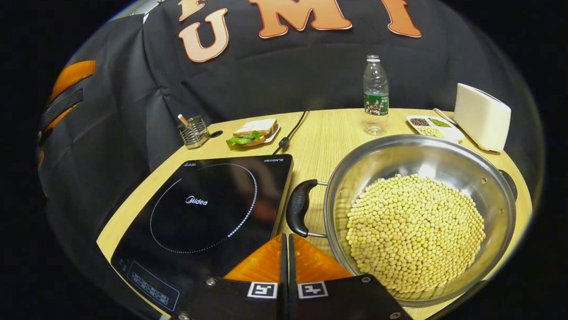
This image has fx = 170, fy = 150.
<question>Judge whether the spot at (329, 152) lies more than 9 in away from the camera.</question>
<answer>yes</answer>
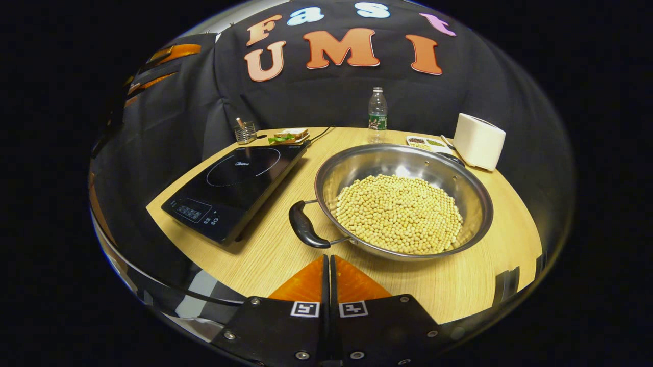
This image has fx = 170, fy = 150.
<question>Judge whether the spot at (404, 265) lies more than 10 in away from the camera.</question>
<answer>no</answer>
